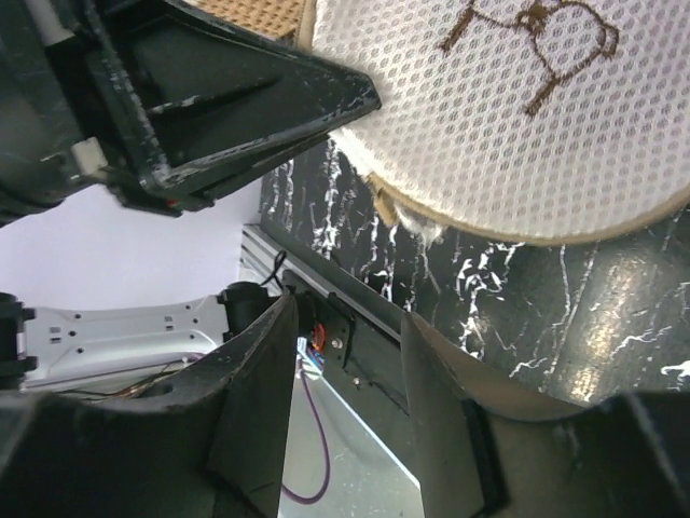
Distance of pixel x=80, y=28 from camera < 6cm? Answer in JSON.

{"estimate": false}

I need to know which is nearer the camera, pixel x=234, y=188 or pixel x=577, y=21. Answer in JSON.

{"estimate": "pixel x=577, y=21"}

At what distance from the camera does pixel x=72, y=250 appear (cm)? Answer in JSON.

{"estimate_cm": 68.4}

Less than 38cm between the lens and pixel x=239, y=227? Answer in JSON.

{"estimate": false}

